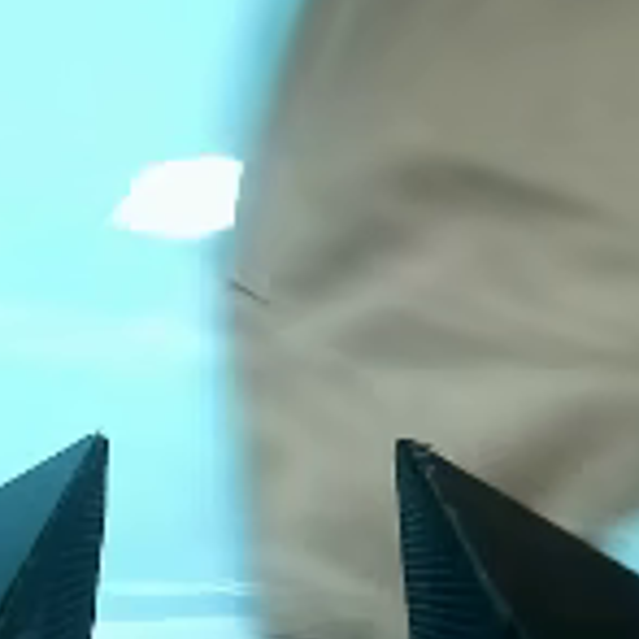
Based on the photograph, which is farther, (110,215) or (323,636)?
(323,636)

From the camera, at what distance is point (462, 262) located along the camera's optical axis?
27.1 centimetres

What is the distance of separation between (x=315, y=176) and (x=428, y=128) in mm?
27

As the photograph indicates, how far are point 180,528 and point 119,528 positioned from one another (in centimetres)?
2.1

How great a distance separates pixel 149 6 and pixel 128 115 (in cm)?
2.4

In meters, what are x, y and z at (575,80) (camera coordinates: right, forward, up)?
(0.056, 0.232, 0.052)

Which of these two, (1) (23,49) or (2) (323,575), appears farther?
(2) (323,575)

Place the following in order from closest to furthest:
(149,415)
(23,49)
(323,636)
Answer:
(23,49)
(149,415)
(323,636)

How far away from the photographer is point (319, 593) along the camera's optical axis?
39.3cm

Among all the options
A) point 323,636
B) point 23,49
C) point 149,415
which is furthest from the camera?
point 323,636

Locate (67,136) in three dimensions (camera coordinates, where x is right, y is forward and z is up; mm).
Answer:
(-50, 206, 36)

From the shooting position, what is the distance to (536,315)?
30.0 centimetres

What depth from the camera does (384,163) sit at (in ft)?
0.77

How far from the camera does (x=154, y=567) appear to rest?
0.34m

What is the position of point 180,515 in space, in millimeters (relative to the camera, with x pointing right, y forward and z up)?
(-43, 322, -61)

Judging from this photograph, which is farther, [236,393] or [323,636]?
[323,636]

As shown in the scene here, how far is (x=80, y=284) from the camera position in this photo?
9.31 inches

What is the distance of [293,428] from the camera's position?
0.31m

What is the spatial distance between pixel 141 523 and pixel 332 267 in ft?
0.37

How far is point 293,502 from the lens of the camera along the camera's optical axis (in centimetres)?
33.8

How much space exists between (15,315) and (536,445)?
7.55 inches

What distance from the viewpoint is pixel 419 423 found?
32.5cm

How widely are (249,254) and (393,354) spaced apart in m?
0.07
